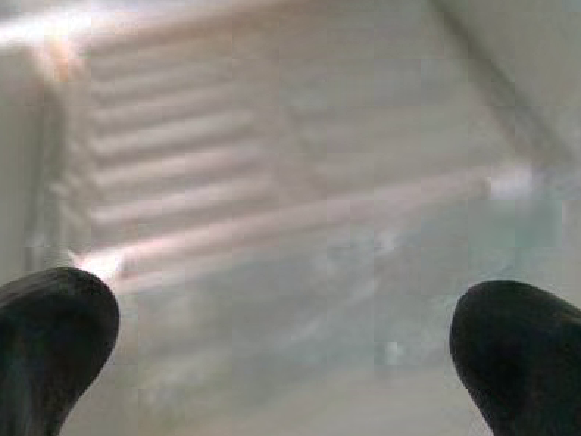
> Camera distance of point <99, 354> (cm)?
Approximately 9.6 cm.
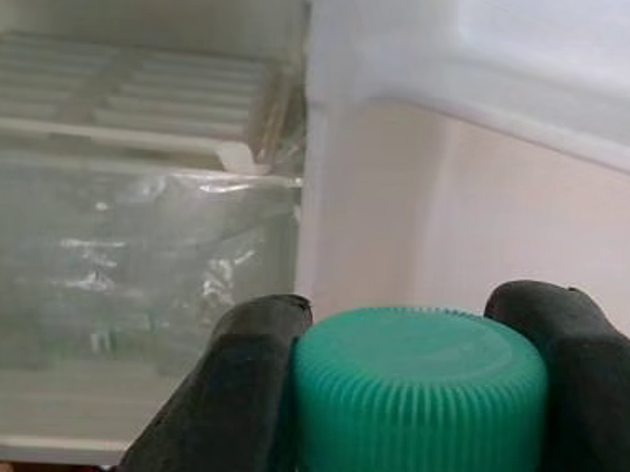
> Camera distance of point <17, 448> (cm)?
Approximately 59.7 cm.
